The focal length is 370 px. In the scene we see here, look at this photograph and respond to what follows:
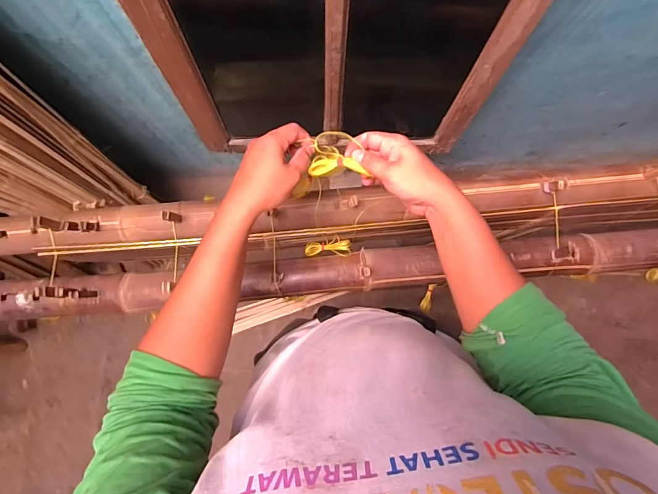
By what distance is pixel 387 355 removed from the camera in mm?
374

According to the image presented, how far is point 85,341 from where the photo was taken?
1496 millimetres

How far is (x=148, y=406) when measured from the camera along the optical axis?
365 millimetres

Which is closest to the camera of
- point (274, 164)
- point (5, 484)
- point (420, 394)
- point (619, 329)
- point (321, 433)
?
point (321, 433)

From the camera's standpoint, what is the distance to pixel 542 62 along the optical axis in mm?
819

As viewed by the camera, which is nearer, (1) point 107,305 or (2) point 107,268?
(1) point 107,305

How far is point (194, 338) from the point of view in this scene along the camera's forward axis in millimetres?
398

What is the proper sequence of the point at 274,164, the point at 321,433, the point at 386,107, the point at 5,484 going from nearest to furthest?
the point at 321,433, the point at 274,164, the point at 386,107, the point at 5,484

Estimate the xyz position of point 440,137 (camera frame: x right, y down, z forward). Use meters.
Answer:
(0.250, -0.246, 0.839)

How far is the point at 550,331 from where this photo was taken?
38.9 cm

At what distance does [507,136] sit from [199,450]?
49.02 inches

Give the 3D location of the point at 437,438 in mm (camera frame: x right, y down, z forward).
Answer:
(73, 129, 251)

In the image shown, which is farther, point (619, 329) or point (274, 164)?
point (619, 329)

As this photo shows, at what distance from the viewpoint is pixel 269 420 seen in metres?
0.296

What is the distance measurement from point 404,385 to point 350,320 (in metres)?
0.167

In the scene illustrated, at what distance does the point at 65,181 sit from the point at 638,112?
157.6cm

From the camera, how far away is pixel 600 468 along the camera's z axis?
21.5 centimetres

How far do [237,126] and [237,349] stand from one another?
80.1 cm

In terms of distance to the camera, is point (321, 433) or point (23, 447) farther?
point (23, 447)

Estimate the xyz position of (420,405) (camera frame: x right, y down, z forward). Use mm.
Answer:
(71, 124, 292)

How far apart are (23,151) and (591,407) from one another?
102.4 cm

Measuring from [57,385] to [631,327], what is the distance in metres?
2.304

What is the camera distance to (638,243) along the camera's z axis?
25.43 inches
